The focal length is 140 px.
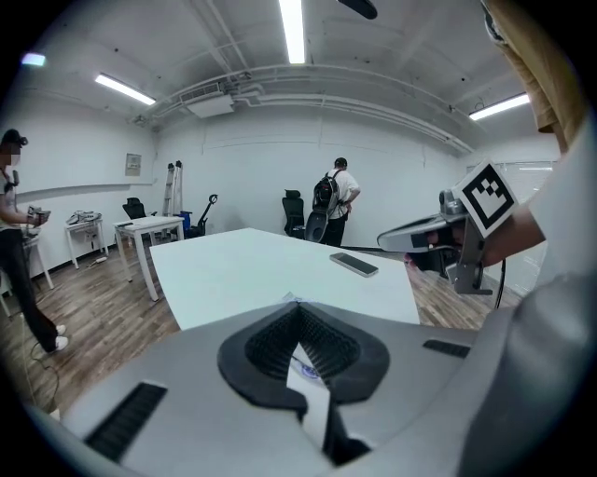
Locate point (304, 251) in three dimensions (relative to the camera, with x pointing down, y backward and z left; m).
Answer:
(0.064, -0.571, -0.033)

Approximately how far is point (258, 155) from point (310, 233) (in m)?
2.043

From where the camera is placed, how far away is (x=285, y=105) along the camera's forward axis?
235.4 centimetres

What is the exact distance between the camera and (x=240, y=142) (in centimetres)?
257.2

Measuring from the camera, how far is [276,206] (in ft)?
9.349

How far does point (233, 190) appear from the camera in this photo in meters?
2.808

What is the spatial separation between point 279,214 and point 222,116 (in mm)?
2681

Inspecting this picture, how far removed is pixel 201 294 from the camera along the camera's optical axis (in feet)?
0.830

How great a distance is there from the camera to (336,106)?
78.06 inches

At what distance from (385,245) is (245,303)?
27.1cm

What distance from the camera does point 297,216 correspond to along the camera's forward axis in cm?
240.5

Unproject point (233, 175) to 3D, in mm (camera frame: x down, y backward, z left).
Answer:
(-1282, -2737, 1340)

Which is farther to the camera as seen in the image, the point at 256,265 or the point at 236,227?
the point at 236,227

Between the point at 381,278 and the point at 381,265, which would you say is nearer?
the point at 381,278

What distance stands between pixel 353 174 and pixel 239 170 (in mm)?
2362

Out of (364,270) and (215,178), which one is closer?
(364,270)

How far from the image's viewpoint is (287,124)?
2458mm

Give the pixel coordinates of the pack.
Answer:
[306, 371]
